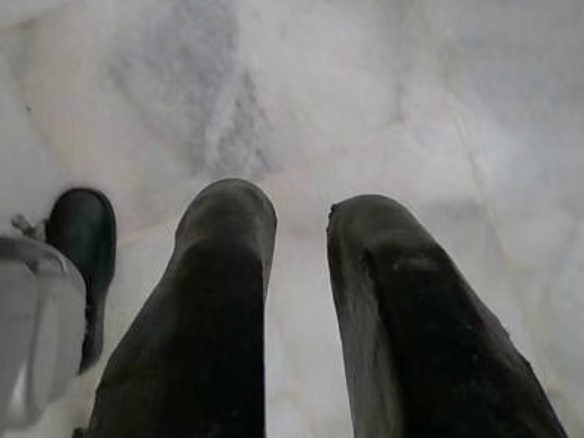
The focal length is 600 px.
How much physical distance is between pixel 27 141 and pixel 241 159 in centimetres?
22.6

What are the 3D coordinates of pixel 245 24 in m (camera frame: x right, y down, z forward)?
(-0.051, -0.209, 0.632)

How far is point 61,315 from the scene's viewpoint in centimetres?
41.0

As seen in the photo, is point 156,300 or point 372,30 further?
point 372,30

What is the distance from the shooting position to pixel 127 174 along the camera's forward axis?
63.9cm

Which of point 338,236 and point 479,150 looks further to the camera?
point 479,150

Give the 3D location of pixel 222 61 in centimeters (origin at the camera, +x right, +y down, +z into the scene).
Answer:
(-7.7, -17.0, 63.4)

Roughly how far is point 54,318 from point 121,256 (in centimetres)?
27.9

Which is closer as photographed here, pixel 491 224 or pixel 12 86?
pixel 12 86

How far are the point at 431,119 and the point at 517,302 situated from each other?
0.250 metres

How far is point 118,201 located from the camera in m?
0.644

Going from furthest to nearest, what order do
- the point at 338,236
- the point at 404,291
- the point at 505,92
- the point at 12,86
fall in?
the point at 505,92 > the point at 12,86 > the point at 338,236 > the point at 404,291

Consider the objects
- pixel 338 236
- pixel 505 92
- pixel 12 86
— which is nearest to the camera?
pixel 338 236

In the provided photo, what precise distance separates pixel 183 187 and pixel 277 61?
17.1 cm

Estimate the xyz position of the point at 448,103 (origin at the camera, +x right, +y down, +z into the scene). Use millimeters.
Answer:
(175, -132, 685)

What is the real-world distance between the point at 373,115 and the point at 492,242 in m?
0.211

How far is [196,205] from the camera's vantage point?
5.74 inches

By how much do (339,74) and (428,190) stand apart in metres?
0.169

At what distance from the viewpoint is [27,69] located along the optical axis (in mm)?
599

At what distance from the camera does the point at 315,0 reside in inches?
25.17

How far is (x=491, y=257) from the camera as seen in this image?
73.0 centimetres

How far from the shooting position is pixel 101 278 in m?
0.623

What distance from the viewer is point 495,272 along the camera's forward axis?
73.5 cm
